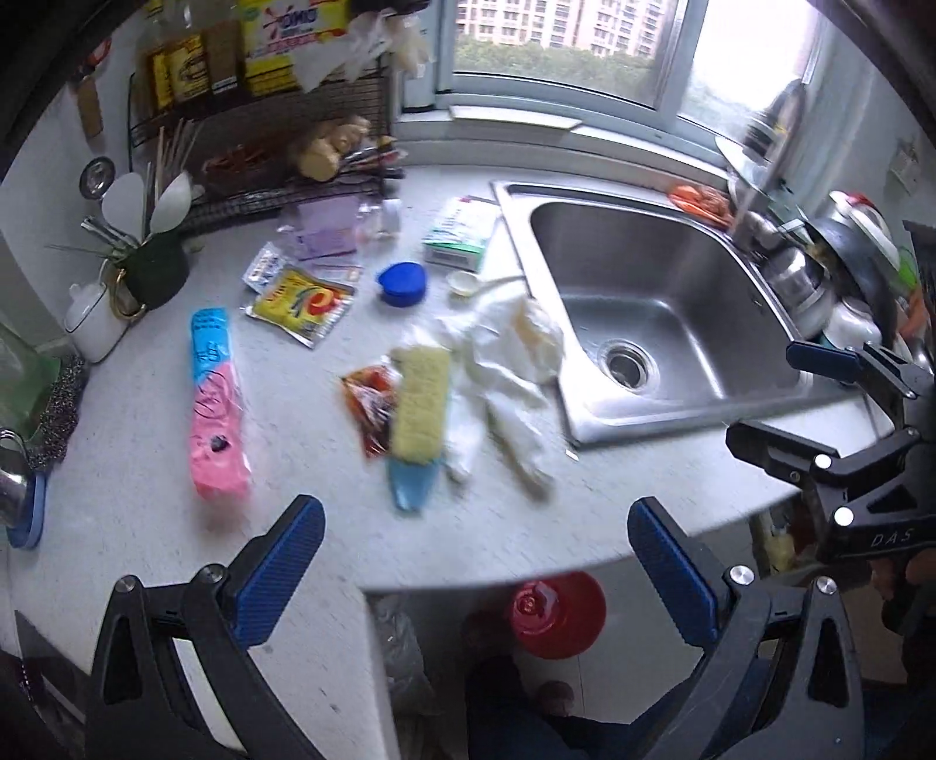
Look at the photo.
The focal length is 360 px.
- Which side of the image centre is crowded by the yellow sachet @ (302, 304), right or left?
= left
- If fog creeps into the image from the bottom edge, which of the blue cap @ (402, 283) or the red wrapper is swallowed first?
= the red wrapper
